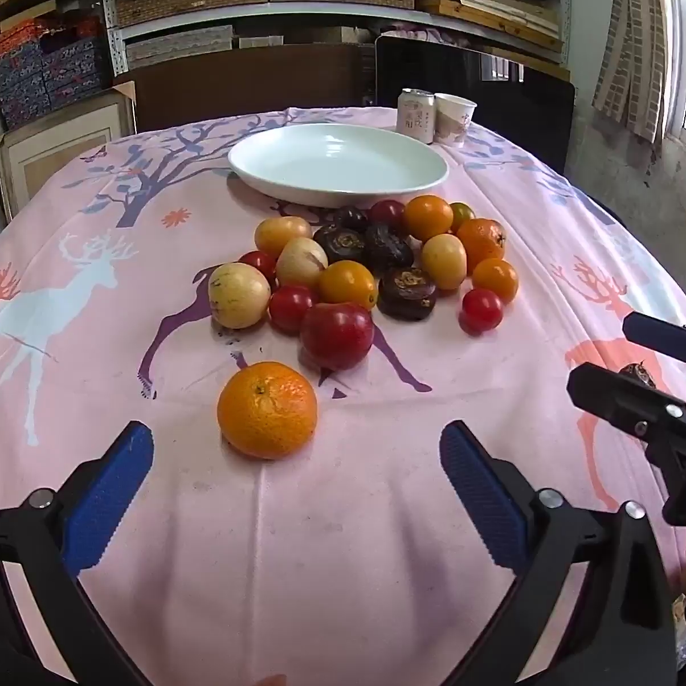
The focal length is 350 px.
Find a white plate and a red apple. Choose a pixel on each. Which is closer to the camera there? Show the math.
White plate: pixel (299, 164), depth ≈ 40.7 cm
Red apple: pixel (337, 334), depth ≈ 18.4 cm
Compare the depths: 18.4 < 40.7
Closer to the camera: red apple
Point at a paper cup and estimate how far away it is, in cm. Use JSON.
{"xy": [454, 113], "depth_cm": 44.4}
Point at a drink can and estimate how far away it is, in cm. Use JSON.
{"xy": [416, 115], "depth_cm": 45.8}
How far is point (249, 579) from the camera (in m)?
0.12
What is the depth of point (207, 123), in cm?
58.5
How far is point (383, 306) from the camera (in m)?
0.24
